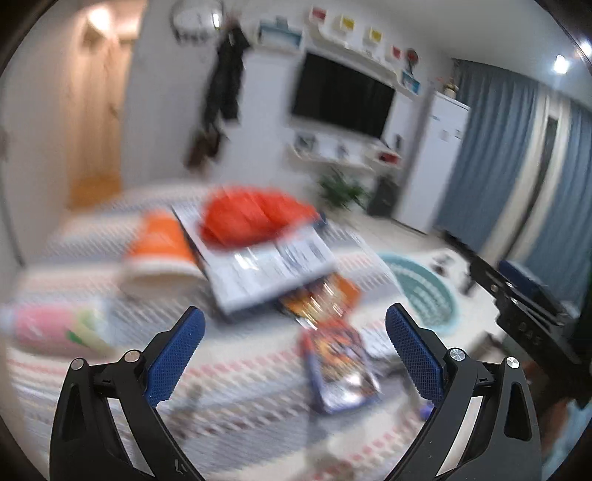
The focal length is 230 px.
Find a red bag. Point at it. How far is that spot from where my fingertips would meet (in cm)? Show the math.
Where the fingertips would meet: pixel (295, 304), depth ~ 13.1 cm
Red bag: pixel (241, 218), depth ~ 24.4 cm
Ahead = object depth - fingertip depth = 24.4 - 13.1 = 11.3 cm
Right of the fingertips ~ -5.9 cm
Down from the fingertips ~ -6.5 cm
Total distance = sqrt(ahead**2 + right**2 + down**2) = sqrt(11.3**2 + (-5.9)**2 + (-6.5)**2) = 14.3 cm
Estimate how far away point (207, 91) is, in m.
1.008
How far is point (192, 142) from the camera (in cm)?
125.5
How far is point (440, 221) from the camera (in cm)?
250.4
